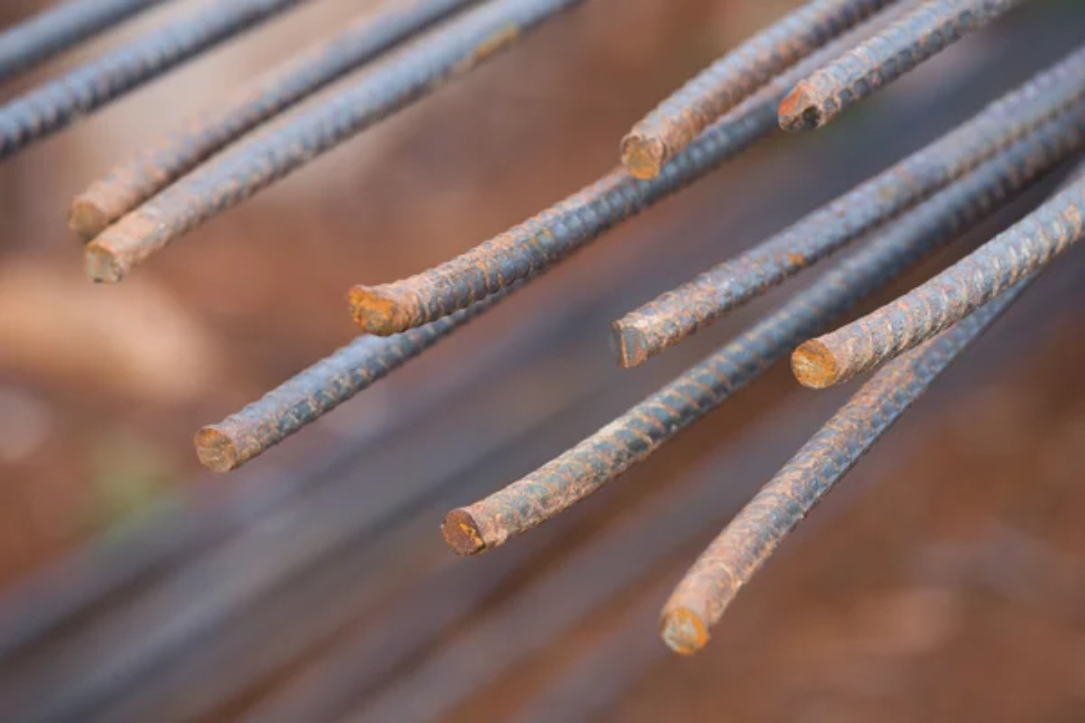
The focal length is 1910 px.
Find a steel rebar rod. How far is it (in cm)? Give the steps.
Pixel: (756, 347)
Endpoints: (452, 548), (1082, 125)
Apparent span = sqrt((1082 - 452)^2 + (548 - 125)^2) = 759 px
Real span: about 20.0 cm
Distance from the camera = focal length * real span / apparent span = 1910 * 20.0 / 759 = 50.3 cm
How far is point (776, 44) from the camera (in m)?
0.515
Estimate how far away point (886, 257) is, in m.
0.536
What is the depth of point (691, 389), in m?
0.491
